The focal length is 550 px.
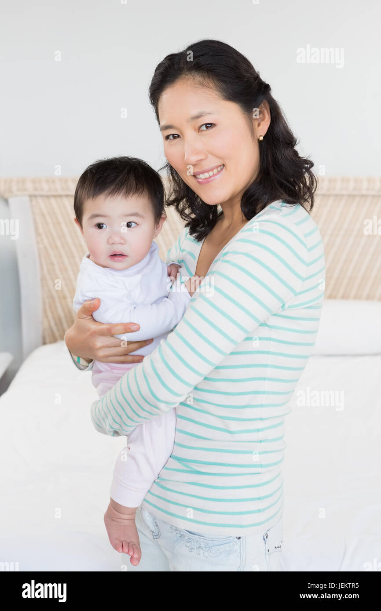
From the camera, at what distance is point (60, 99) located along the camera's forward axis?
249 cm

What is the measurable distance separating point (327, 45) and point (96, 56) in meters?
1.04

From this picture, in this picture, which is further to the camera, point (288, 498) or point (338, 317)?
point (338, 317)

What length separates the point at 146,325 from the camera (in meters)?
1.06

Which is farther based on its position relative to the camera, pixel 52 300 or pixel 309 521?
pixel 52 300

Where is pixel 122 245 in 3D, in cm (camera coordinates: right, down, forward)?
(-13, -12, 108)

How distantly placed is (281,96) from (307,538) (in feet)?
6.47

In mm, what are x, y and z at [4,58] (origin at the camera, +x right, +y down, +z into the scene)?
(-820, -1092, 2426)

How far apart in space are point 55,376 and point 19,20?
1547 mm

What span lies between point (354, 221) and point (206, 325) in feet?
6.72

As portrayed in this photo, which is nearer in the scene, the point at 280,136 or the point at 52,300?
the point at 280,136

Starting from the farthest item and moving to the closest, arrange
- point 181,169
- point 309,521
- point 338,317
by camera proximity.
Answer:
point 338,317
point 309,521
point 181,169

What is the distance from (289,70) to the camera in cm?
250

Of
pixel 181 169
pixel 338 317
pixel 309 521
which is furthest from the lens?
pixel 338 317

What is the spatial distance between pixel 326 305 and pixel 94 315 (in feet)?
5.10

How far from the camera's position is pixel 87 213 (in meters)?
1.07

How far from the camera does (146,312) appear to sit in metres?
1.07

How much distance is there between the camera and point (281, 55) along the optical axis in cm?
248

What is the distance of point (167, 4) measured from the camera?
2.41 metres

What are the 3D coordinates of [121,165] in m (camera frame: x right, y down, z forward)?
(-0.13, -0.27, 1.07)

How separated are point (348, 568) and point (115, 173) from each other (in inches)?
38.3

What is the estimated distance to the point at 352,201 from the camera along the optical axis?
8.63ft

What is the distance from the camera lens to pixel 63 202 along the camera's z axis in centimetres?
258
